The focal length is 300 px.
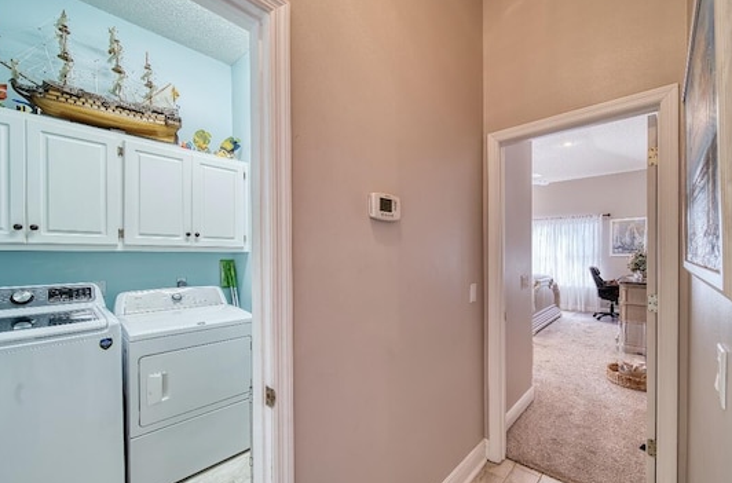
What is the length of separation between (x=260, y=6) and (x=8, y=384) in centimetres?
191

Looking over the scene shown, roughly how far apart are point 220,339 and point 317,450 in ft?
4.34

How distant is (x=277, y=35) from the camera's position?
0.98 m

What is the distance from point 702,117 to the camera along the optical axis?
2.43 feet

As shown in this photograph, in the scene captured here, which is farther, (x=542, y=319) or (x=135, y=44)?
(x=542, y=319)

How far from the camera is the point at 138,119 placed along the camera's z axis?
226 centimetres

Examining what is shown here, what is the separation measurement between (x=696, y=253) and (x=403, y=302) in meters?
1.01

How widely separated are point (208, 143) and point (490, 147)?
230cm

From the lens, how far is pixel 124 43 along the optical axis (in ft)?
8.07

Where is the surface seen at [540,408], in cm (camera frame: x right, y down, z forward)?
(153, 145, 249)

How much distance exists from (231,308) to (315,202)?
1.84m

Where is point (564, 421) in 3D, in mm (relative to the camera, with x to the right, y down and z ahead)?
(1599, 1443, 2268)

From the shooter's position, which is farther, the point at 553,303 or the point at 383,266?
the point at 553,303

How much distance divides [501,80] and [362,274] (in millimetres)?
1598

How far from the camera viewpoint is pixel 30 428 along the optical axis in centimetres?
146

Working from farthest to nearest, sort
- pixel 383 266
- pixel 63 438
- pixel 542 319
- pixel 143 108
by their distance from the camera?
pixel 542 319 → pixel 143 108 → pixel 63 438 → pixel 383 266

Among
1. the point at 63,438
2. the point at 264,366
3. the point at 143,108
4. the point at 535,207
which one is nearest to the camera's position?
the point at 264,366

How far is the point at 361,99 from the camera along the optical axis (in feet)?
4.06

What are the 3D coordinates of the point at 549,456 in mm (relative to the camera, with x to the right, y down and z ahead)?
(1235, 1435, 1893)

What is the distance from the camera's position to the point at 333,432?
1097 mm

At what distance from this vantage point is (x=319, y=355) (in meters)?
1.07

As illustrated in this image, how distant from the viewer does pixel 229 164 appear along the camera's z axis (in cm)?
269

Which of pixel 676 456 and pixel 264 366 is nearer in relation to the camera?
pixel 264 366
